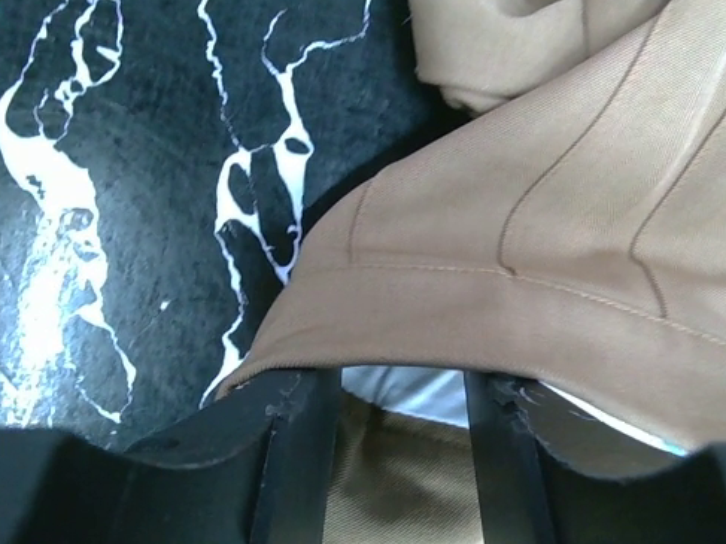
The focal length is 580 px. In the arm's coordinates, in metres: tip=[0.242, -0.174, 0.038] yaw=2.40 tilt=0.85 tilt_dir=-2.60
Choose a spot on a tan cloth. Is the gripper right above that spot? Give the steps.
Tan cloth: at (650, 237)
Going straight down, the gripper lands at: (404, 347)
Gap right in the image ~ 0.081 m
Gap up in the image ~ 0.029 m
Image right, in the arm's axes = (cos(yaw), sin(yaw)) = (cos(2.40), sin(2.40)) = (-0.737, 0.675)
Image up, in the arm's axes = (-sin(yaw), cos(yaw)) = (-0.675, -0.737)
Move = gap right * image right + gap up * image up = 0.081 * (-0.737, 0.675) + 0.029 * (-0.675, -0.737) = (-0.079, 0.033) m
New position = tip + move = (0.242, -0.174) + (-0.079, 0.033) = (0.163, -0.141) m
Distance to move = sqrt((-0.079)**2 + 0.033**2) = 0.086 m
Lined up (within 0.02 m)? 0.086 >= 0.02, so no
